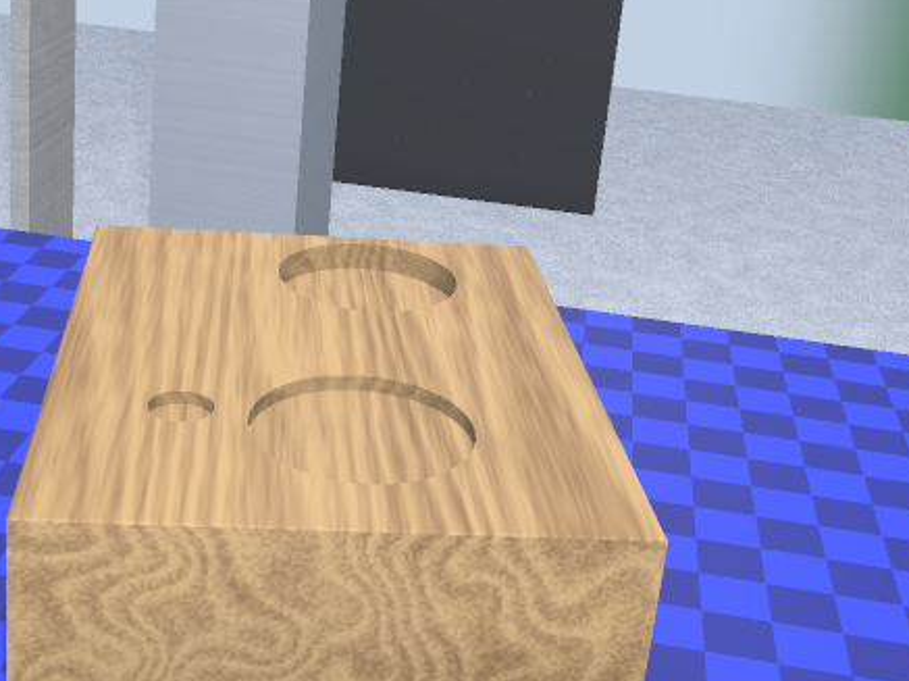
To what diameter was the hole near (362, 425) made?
5.2 cm
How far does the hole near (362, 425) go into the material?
0.4 cm
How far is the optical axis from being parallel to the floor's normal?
66°
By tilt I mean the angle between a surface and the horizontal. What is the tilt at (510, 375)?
0°
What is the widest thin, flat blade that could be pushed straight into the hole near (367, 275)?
5.2 cm
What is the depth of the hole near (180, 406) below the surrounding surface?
0.3 cm
